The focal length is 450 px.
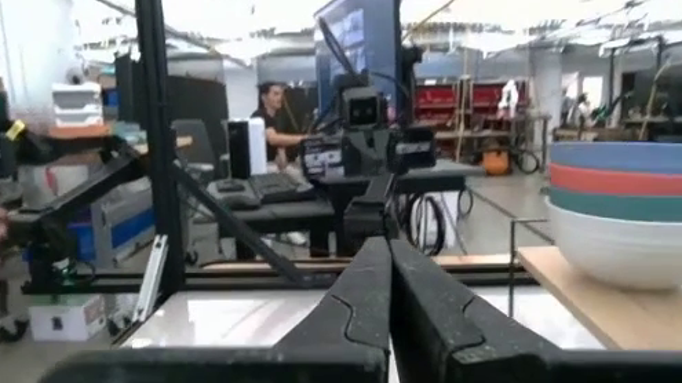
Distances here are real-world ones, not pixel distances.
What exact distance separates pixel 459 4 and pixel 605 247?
4986mm

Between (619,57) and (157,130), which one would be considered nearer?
(157,130)

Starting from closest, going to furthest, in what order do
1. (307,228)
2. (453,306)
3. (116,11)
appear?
(453,306)
(307,228)
(116,11)

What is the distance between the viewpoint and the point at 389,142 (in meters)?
0.59

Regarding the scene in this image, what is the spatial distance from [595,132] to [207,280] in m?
5.10

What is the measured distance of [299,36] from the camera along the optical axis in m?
4.75

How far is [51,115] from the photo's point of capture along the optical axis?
2.62 meters

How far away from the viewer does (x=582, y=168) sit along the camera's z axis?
38.3 centimetres

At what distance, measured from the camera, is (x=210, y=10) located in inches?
181.92

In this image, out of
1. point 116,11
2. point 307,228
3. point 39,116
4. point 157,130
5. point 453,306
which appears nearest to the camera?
point 453,306

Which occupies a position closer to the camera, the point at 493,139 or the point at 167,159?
the point at 167,159

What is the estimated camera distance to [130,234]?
3071mm

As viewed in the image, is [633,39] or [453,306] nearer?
[453,306]

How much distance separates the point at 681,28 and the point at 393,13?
5273 millimetres

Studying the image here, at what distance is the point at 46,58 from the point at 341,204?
3771 mm

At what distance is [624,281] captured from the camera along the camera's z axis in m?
0.38

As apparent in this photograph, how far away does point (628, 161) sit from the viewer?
1.181 feet

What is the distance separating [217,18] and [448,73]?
8.511 feet

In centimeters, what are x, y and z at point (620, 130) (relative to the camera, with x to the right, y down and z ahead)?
(304.6, -66.8, 478.2)

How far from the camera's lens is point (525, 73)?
504.0 cm

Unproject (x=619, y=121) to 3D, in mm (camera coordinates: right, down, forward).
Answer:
(3045, -761, 4802)

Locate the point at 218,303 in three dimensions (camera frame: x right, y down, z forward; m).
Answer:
(-0.216, 0.198, 0.790)

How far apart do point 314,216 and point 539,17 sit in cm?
467.4
